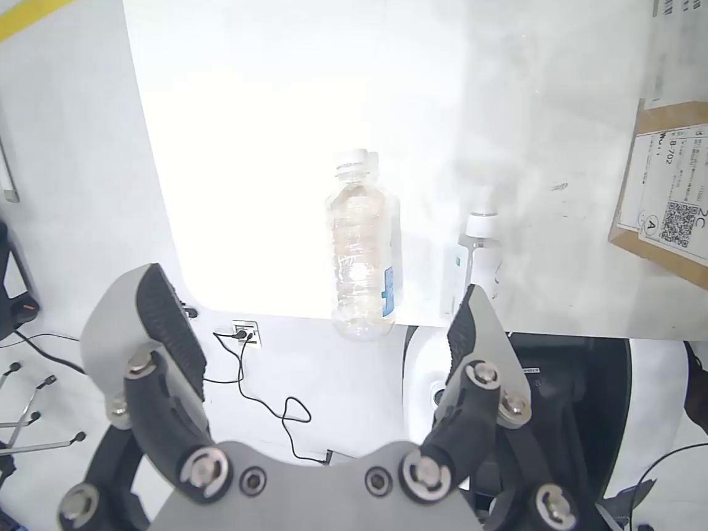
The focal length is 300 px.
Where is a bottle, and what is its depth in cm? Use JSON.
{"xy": [359, 219], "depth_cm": 29.9}
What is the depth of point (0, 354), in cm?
181.3
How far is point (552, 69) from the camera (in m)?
0.224
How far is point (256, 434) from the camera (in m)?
1.367
